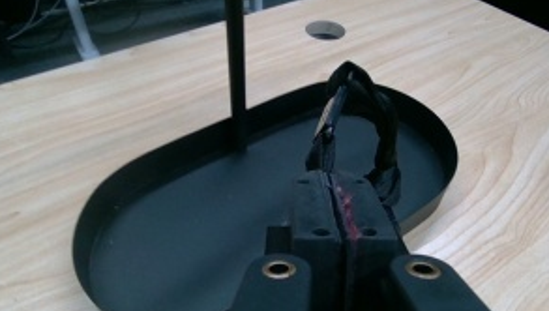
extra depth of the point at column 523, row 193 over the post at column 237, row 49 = 0.049 m.
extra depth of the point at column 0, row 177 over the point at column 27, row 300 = 0.072 m.
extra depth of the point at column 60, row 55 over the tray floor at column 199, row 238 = 1.281 m.
